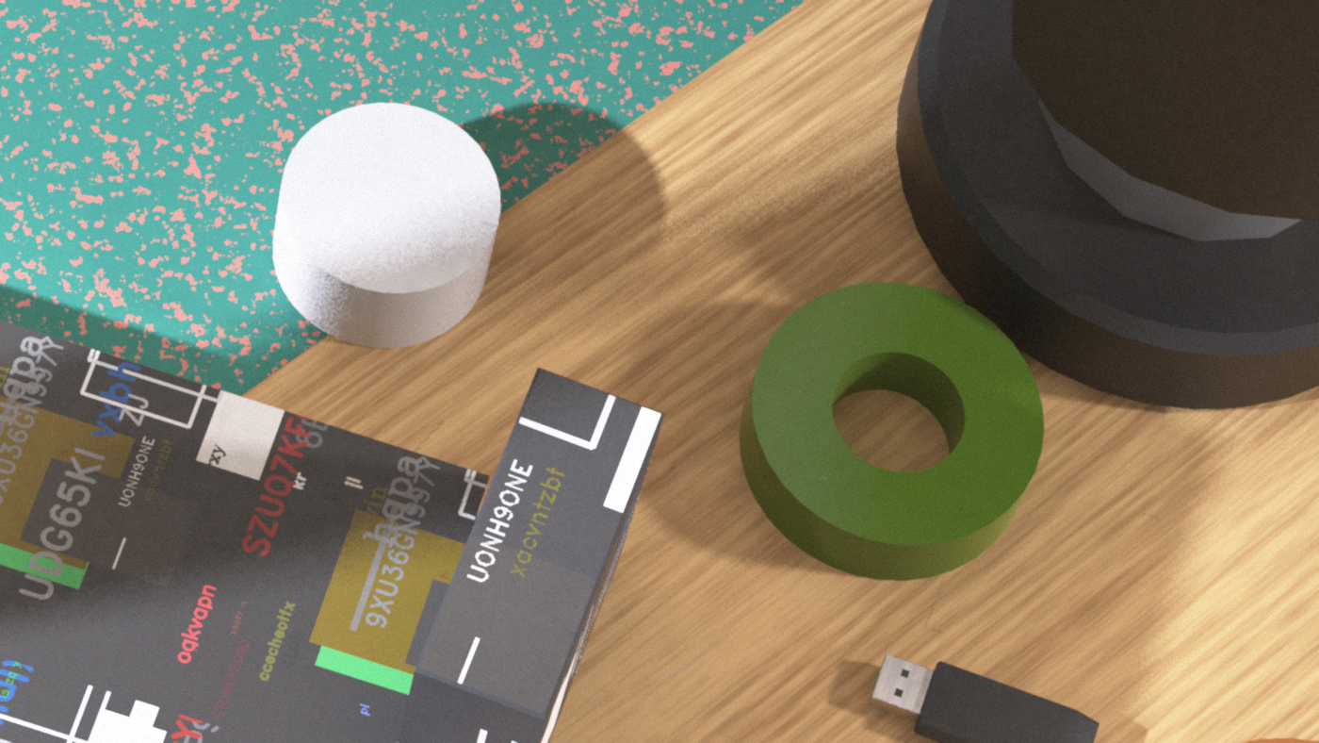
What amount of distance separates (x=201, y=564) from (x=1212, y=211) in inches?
9.96

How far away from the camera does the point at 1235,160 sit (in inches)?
41.30

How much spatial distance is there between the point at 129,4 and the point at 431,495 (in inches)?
6.36

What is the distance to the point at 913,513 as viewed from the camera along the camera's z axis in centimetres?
108.4

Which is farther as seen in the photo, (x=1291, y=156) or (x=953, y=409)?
(x=953, y=409)

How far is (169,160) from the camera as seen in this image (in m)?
1.123

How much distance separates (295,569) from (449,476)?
4.3 cm

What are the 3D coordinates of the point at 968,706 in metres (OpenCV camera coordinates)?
(0.072, 0.077, 1.075)

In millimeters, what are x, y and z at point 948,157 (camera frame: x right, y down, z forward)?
(69, -51, 1115)

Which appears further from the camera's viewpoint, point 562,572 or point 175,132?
point 175,132

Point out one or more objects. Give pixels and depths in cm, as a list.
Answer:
- box [533,569]: 99.7 cm

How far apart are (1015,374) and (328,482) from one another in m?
0.168

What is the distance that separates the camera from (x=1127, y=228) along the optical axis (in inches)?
43.75

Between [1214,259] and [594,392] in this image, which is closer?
[594,392]

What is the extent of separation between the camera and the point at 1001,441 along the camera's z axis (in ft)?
3.599

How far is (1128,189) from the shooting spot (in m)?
1.105

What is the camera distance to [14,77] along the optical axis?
1.127 m

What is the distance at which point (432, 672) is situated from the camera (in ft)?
3.221
